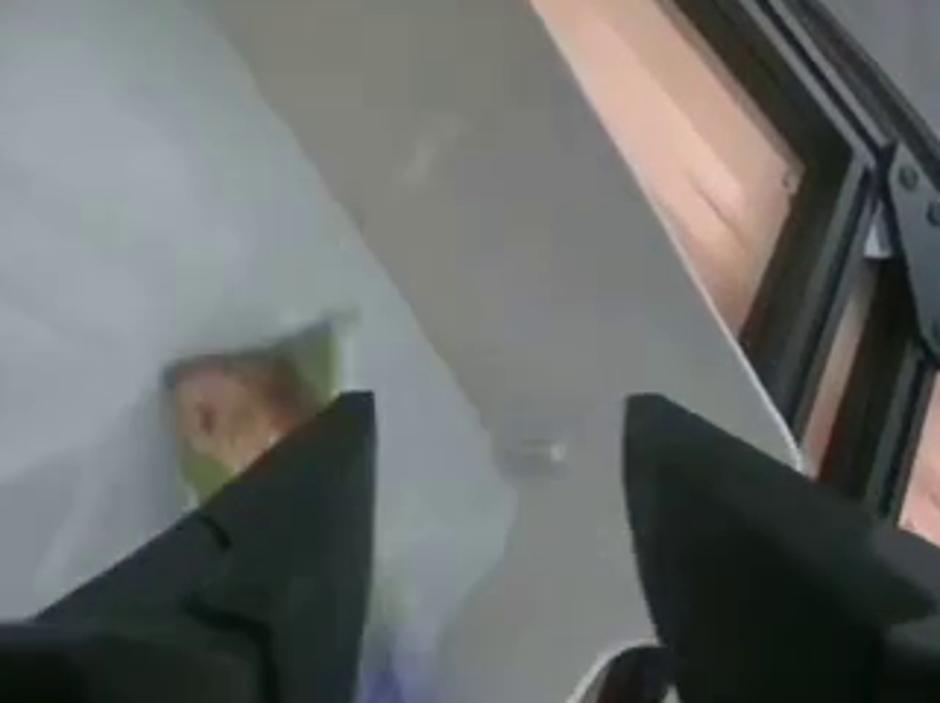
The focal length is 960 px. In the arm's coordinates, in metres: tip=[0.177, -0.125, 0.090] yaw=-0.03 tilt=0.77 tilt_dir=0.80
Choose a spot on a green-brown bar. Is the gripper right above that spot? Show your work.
Green-brown bar: pixel (241, 405)
Where the gripper would land: (176, 434)
Offset right in the picture: about 0.014 m
Offset up in the picture: about 0.006 m
Picture right, in the arm's axes = (cos(yaw), sin(yaw)) = (cos(-0.03), sin(-0.03)) = (1.000, -0.030)
Picture up, in the arm's axes = (-sin(yaw), cos(yaw)) = (0.030, 1.000)
Move = offset right * picture right + offset up * picture up = 0.014 * (1.000, -0.030) + 0.006 * (0.030, 1.000) = (0.014, 0.006) m
Target = tip + move = (0.177, -0.125) + (0.014, 0.006) = (0.191, -0.119) m
Length of the move = sqrt(0.014^2 + 0.006^2) = 0.015 m
Lined up (within 0.02 m)? 0.015 < 0.02, so yes
